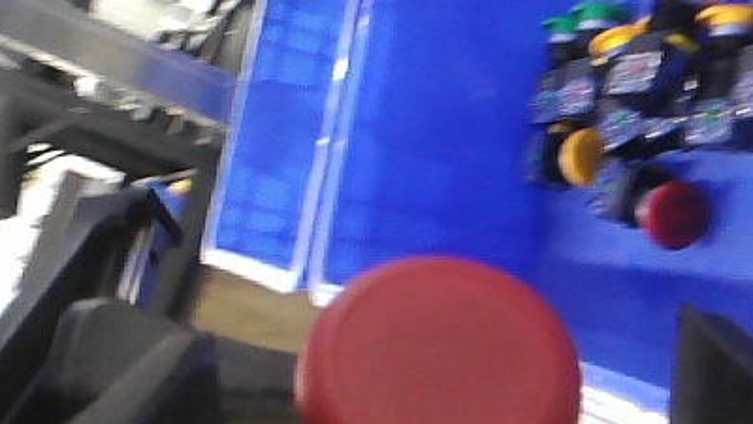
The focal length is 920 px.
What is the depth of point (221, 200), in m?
1.047
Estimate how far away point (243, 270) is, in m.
0.834
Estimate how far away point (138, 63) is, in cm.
106.1
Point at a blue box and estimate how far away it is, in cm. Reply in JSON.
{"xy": [287, 102], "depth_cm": 107.8}
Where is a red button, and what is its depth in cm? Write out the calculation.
Location: (437, 372)
Endpoints: (296, 387), (578, 387)
Apparent size = 578 - 296 = 282 px
Real size ≈ 3.6 cm
Distance = focal length × real size / apparent size = 920 × 3.6 / 282 = 11.7 cm
